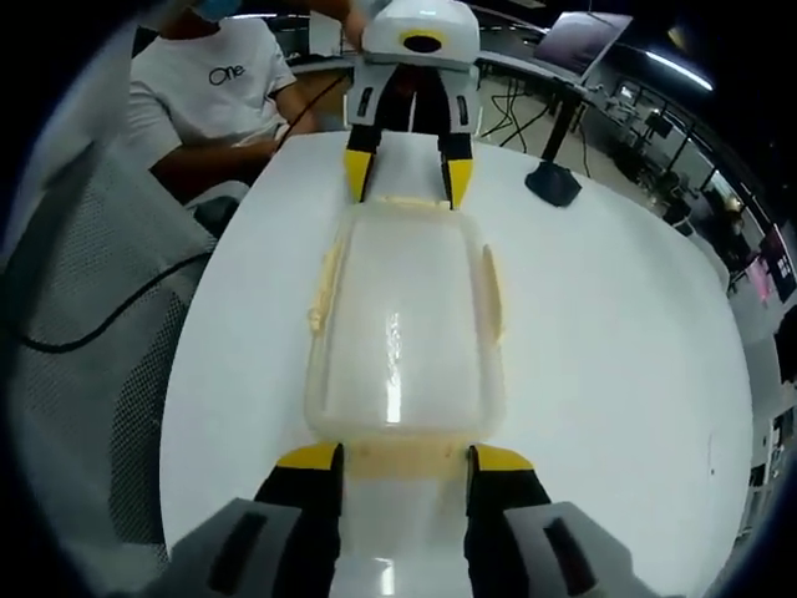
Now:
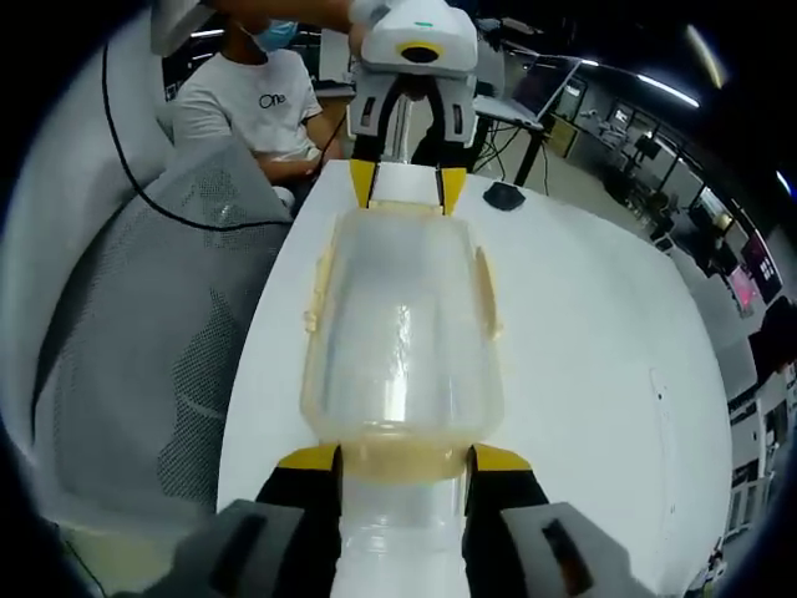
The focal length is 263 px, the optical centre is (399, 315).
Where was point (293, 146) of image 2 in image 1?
[257, 125]
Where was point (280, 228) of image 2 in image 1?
[194, 268]
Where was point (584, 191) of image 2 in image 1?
[596, 167]
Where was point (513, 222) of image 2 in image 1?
[573, 228]
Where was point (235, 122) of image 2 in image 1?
[176, 109]
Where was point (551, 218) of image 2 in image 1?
[610, 218]
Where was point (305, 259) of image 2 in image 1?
[218, 341]
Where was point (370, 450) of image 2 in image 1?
moved
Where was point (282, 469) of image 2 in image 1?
on the gripper
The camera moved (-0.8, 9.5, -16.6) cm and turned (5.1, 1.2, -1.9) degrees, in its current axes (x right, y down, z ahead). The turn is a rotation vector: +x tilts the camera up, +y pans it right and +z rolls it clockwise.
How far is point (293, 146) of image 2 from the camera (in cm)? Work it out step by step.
Match in image 1: (257, 125)
Lens distortion: too large to triangulate
Depth by eye: about 59.7 cm
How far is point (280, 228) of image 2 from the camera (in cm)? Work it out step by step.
Match in image 1: (194, 268)
Lens distortion: too large to triangulate
Depth by eye: about 34.1 cm
